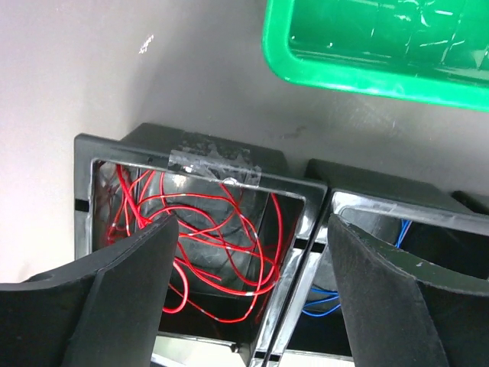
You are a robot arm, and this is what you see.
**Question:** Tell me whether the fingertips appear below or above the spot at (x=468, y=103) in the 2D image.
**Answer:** The fingertips appear below the spot at (x=468, y=103) in the 2D image.

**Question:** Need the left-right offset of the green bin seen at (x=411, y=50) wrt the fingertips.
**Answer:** Maybe 4.1 inches right.

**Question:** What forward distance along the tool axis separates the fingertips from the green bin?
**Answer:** 4.3 inches ahead.

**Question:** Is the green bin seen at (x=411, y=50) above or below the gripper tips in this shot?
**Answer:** In the shot, the green bin seen at (x=411, y=50) is above the gripper tips.

